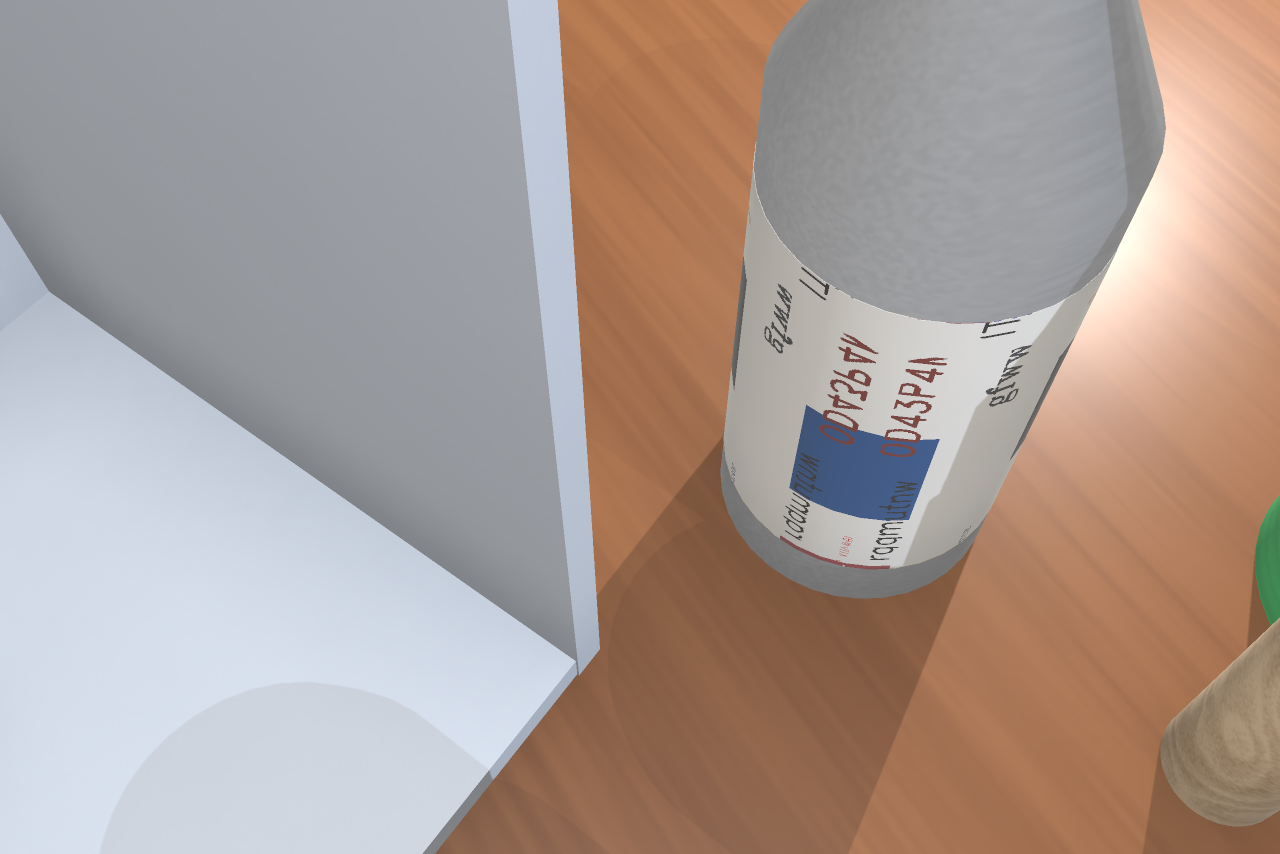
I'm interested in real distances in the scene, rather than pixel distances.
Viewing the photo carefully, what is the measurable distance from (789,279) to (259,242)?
0.281ft

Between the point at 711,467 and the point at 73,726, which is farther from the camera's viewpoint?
the point at 711,467

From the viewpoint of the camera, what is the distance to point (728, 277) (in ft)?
1.085

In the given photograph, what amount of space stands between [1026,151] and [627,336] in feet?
0.513

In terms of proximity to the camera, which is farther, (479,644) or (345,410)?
(479,644)

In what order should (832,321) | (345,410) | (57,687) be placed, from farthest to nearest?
1. (57,687)
2. (345,410)
3. (832,321)

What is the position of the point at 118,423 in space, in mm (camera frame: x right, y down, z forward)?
(-121, -1, 299)

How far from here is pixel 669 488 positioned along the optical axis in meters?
0.298

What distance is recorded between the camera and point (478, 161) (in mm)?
148

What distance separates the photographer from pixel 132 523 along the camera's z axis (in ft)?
0.935

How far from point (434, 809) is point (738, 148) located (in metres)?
0.194

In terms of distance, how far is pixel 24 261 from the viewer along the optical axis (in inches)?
12.10

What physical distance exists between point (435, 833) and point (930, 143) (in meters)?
0.159

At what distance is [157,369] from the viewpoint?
12.07 inches

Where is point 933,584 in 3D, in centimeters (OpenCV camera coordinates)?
(6.5, 3.5, 28.5)

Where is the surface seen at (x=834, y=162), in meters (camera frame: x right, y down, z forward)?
(0.028, -0.038, 0.185)

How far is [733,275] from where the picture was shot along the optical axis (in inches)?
13.03

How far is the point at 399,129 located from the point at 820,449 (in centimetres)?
11.2

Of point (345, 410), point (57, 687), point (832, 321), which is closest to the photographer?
point (832, 321)

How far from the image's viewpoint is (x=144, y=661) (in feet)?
0.879

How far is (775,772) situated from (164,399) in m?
0.163

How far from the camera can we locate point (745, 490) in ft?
0.901
